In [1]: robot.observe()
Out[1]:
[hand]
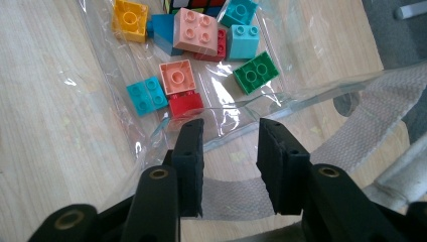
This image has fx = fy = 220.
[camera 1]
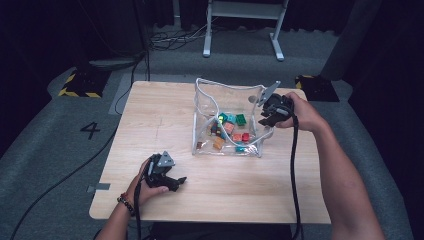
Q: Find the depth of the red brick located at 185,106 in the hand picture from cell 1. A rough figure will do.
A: roughly 22cm
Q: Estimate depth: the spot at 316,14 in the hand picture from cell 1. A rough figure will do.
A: roughly 30cm
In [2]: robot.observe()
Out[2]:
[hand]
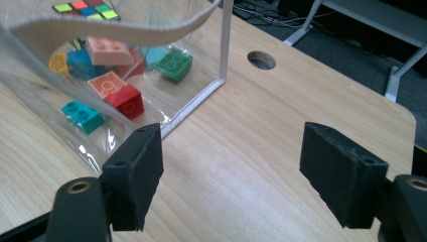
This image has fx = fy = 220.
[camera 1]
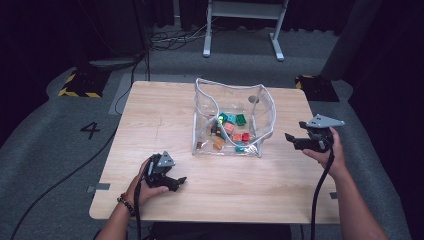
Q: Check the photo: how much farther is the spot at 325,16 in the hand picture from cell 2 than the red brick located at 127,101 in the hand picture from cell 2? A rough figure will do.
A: roughly 158cm
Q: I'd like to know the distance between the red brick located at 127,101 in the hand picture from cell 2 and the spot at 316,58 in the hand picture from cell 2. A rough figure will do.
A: roughly 167cm
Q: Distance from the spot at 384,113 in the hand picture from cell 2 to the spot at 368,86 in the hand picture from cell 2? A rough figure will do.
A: roughly 143cm
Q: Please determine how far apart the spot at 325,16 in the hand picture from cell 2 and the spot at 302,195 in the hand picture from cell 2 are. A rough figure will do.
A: roughly 202cm
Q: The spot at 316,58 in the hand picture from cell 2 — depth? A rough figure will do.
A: roughly 160cm
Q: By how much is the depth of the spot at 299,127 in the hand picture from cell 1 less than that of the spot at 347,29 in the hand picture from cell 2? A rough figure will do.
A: 152cm
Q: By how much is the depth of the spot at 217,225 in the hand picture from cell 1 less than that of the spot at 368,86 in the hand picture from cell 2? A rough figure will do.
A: 126cm
